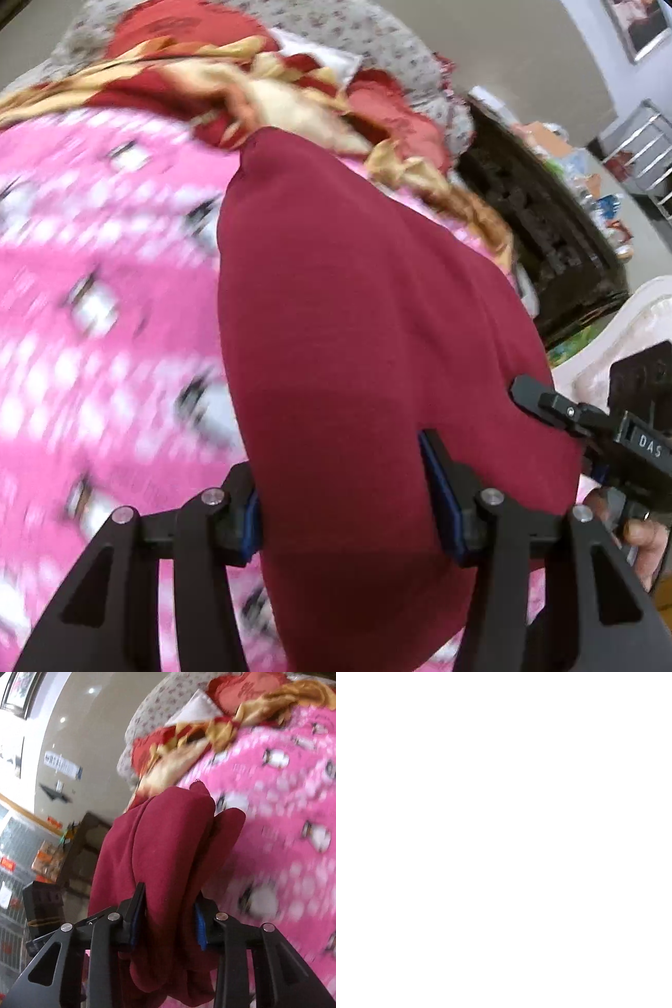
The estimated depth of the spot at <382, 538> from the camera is 73 millimeters.
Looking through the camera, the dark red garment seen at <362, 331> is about 99 millimeters away.
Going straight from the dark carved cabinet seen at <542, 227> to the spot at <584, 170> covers 793 millimeters.
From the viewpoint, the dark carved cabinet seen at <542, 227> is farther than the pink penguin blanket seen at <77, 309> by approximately 755 millimeters.
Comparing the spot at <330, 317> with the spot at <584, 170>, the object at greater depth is the spot at <584, 170>.
